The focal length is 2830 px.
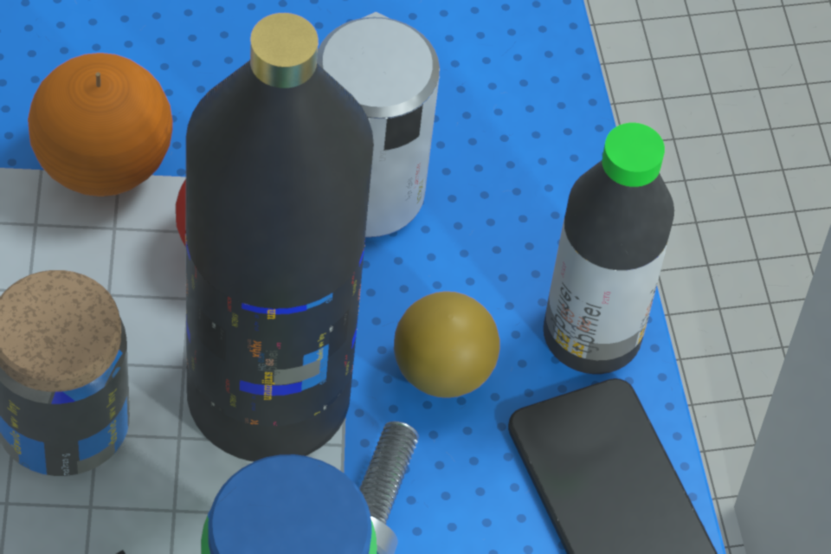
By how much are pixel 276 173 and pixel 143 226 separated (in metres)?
0.296

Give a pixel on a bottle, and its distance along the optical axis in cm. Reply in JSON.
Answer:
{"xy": [274, 248], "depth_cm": 132.0}

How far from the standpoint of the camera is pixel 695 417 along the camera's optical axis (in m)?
2.596

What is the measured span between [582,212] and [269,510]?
23.5 cm

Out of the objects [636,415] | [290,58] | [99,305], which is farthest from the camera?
[636,415]

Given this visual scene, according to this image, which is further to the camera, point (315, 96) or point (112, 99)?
point (112, 99)

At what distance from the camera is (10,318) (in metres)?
1.415

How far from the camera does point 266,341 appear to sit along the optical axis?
1.391 meters

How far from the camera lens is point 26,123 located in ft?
5.263

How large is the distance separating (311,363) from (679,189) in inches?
53.37

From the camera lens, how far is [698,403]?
8.543 ft

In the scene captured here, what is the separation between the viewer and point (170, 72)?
5.348 ft

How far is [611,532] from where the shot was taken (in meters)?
1.479

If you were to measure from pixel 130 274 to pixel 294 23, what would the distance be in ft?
1.075

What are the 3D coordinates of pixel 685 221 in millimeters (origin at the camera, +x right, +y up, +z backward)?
(258, 53, -2712)

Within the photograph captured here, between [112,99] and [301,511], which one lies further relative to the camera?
[112,99]

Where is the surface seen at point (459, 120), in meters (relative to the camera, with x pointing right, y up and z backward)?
(0.025, 0.090, -1.625)

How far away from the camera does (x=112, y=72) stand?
5.044 feet
